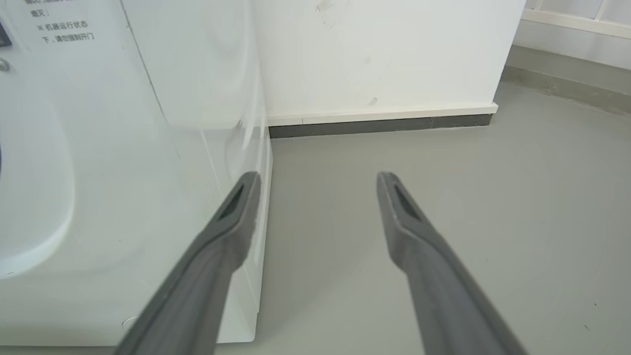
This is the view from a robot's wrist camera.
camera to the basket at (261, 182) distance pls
I can't see the basket here.
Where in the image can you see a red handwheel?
I can't spot any red handwheel.
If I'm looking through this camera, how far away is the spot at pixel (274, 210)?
~69.5 centimetres
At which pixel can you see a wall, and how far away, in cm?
(381, 30), 71.1 centimetres
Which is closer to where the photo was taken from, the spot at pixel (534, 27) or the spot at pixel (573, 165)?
The spot at pixel (573, 165)
